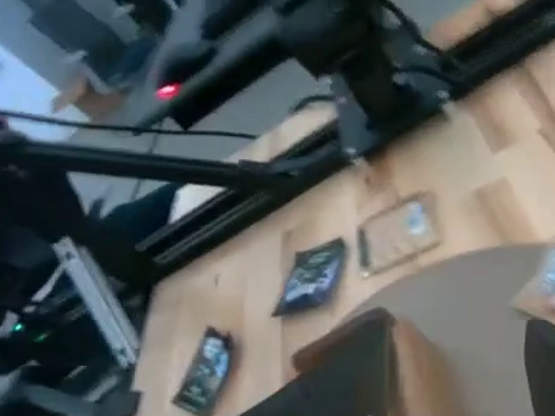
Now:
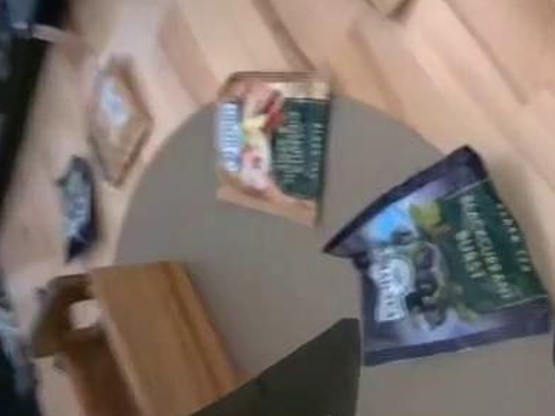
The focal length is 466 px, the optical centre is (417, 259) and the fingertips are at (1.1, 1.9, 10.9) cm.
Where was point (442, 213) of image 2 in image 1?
out of view
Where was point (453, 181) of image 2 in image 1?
out of view
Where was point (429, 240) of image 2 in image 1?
out of view
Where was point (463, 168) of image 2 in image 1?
out of view
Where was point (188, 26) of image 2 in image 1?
[516, 194]
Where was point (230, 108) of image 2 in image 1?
out of view
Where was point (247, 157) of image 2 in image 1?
out of view
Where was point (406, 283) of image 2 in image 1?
out of view
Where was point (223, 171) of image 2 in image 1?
[534, 289]
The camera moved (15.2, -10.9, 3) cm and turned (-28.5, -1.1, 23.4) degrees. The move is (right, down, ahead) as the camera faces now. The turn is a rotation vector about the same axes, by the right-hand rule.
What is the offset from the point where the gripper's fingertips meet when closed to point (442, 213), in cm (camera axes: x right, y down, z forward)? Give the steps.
Same point in image 1: out of view, so can't triangulate
Depth by eye ≈ 15.8 cm
Right of the camera = (x - centre x) * depth / focal length = (442 - 417) * 15.8 / 466 = 0.8 cm
Down from the camera = (y - centre y) * depth / focal length = (213 - 259) * 15.8 / 466 = -1.6 cm
Offset = (right, down, depth) - fingertips = (0.8, -1.6, 15.8) - (1.1, 1.9, 10.9) = (-0.3, -3.5, 4.9) cm
Between the fingers? no
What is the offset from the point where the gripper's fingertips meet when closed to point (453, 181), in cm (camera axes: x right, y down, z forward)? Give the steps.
Same point in image 1: out of view, so can't triangulate
Depth by eye ≈ 15.3 cm
Right of the camera = (x - centre x) * depth / focal length = (453 - 417) * 15.3 / 466 = 1.2 cm
Down from the camera = (y - centre y) * depth / focal length = (181 - 259) * 15.3 / 466 = -2.6 cm
Offset = (right, down, depth) - fingertips = (1.2, -2.6, 15.3) - (1.1, 1.9, 10.9) = (0.1, -4.5, 4.4) cm
Between the fingers? no
